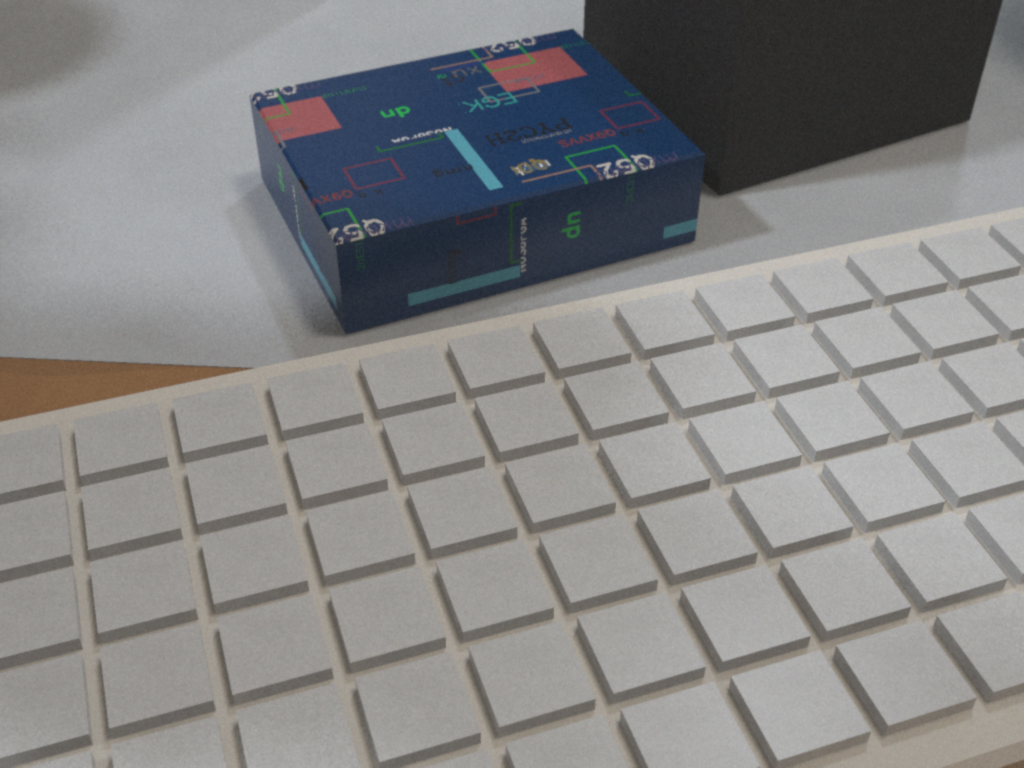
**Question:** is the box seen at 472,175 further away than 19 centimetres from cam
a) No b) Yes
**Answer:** b) Yes

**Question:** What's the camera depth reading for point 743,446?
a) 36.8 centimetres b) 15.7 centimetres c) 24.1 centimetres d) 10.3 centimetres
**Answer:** c) 24.1 centimetres

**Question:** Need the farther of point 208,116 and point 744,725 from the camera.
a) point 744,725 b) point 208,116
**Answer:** b) point 208,116

